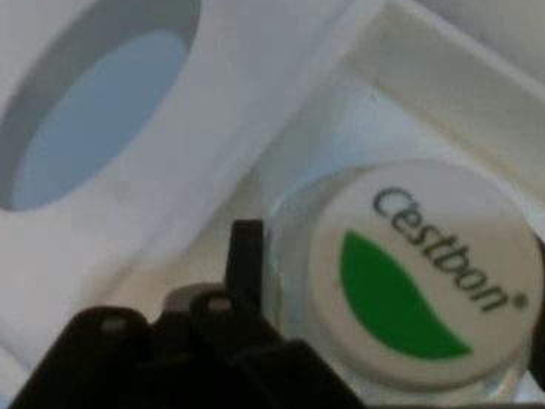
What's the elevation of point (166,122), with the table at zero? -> ~0.078 meters.
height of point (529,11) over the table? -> ~0.000 meters.
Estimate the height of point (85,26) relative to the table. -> ~0.073 meters.
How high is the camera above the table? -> ~0.325 meters.
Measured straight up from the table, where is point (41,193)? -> ~0.069 meters.
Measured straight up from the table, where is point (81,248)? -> ~0.078 meters.
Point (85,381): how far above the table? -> ~0.205 meters.
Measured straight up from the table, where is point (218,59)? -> ~0.078 meters.
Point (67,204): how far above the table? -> ~0.078 meters.
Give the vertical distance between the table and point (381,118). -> ~0.000 meters.
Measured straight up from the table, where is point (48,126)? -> ~0.065 meters.
